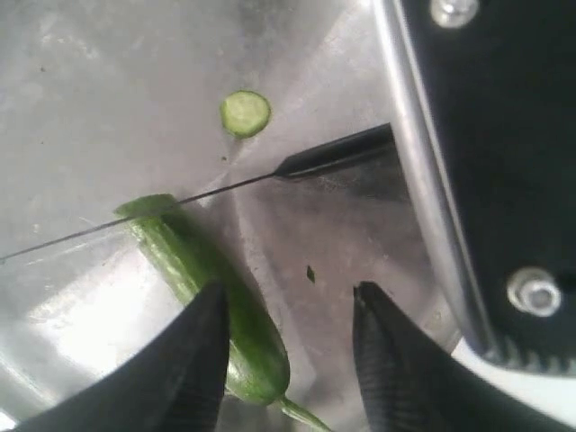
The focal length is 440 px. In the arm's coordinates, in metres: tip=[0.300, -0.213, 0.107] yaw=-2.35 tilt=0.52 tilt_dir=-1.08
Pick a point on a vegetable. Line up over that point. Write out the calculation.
Vegetable: at (214, 263)
Spot straight below the gripper: (259, 291)
Gap right in the image ≈ -0.020 m
Gap up in the image ≈ 0.012 m
Image right, in the arm's axes = (cos(yaw), sin(yaw)) = (cos(-2.35), sin(-2.35)) = (-0.703, -0.711)
Image up, in the arm's axes = (-sin(yaw), cos(yaw)) = (0.711, -0.703)
Move = gap right × image right + gap up × image up = -0.020 × (-0.703, -0.711) + 0.012 × (0.711, -0.703) = (0.023, 0.006) m
Target = tip + move = (0.300, -0.213) + (0.023, 0.006) = (0.323, -0.207) m
Length of the move = √(0.023² + 0.006²) = 0.024 m
Lined up before the move (within 0.02 m)? 0.024 ≥ 0.02, so no
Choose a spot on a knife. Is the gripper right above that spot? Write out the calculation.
Knife: at (335, 155)
Spot straight below the gripper: (259, 291)
Gap right in the image ≈ 0.036 m
Gap up in the image ≈ 0.063 m
Image right, in the arm's axes = (cos(yaw), sin(yaw)) = (cos(-2.35), sin(-2.35)) = (-0.703, -0.711)
Image up, in the arm's axes = (-sin(yaw), cos(yaw)) = (0.711, -0.703)
Move = gap right × image right + gap up × image up = 0.036 × (-0.703, -0.711) + 0.063 × (0.711, -0.703) = (0.019, -0.070) m
Target = tip + move = (0.300, -0.213) + (0.019, -0.070) = (0.319, -0.283) m
Length of the move = √(0.019² + (-0.070)²) = 0.073 m
Lined up (within 0.02 m)? 0.073 ≥ 0.02, so no
